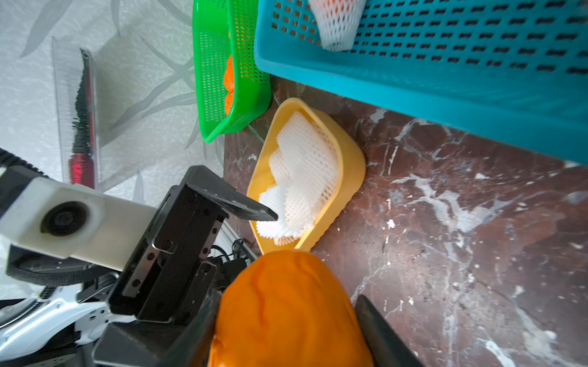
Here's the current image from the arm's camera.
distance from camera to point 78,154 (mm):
481
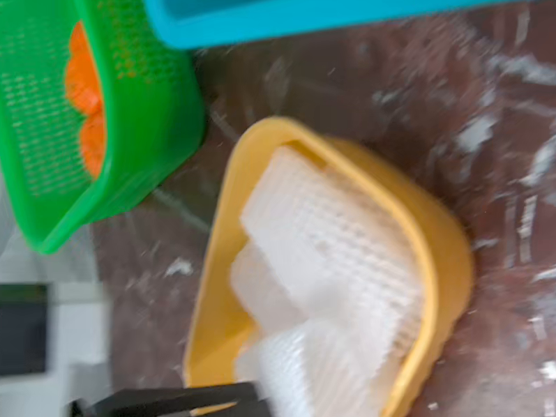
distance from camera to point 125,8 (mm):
388
